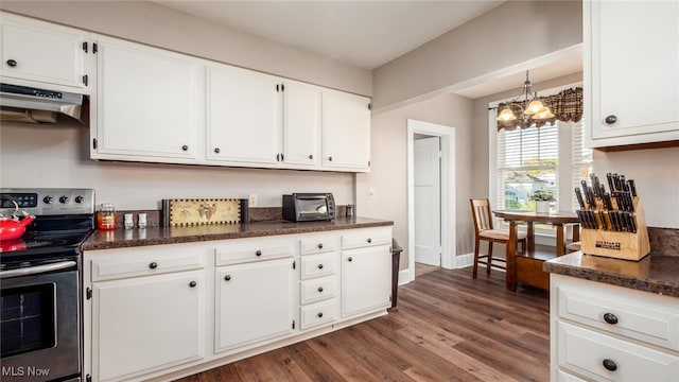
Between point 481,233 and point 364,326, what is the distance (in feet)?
7.06

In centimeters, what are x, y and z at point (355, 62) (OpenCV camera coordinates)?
(16, -128, 307)

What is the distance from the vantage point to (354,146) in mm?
3102

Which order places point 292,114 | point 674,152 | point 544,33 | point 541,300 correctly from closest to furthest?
point 674,152 < point 544,33 < point 292,114 < point 541,300

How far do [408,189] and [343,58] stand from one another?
176 cm

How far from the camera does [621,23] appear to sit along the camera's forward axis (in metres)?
1.32

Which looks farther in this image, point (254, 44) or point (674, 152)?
point (254, 44)

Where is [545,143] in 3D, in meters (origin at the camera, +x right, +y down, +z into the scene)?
(2.68, -0.61, 4.00)

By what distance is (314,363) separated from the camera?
2104 mm

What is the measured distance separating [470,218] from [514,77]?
6.70 feet

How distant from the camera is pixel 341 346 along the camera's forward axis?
2330 mm

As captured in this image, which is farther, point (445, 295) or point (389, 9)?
point (445, 295)

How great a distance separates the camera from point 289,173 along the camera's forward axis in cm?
298

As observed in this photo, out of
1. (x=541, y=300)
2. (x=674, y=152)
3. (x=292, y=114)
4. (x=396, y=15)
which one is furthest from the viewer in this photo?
(x=541, y=300)

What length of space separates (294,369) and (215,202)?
1403 mm

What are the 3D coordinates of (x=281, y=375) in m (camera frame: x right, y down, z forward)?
(-0.37, 1.18, 1.98)

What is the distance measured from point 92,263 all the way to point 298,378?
4.44 feet

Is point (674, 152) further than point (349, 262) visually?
No

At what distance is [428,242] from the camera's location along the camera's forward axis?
15.5ft

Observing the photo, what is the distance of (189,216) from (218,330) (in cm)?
90

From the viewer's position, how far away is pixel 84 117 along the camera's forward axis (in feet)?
6.84

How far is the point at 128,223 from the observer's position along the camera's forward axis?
7.20ft

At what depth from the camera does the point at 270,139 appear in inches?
103
